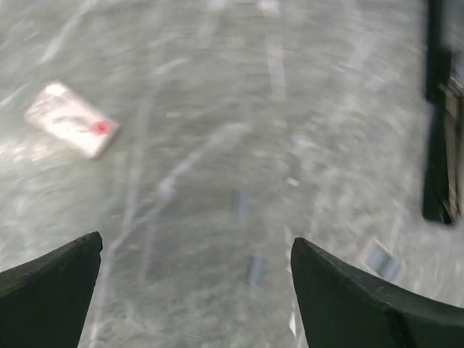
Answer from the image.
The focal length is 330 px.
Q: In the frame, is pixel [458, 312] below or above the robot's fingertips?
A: Below.
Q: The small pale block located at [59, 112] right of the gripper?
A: No.
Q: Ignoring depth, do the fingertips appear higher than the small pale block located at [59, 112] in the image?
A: No.
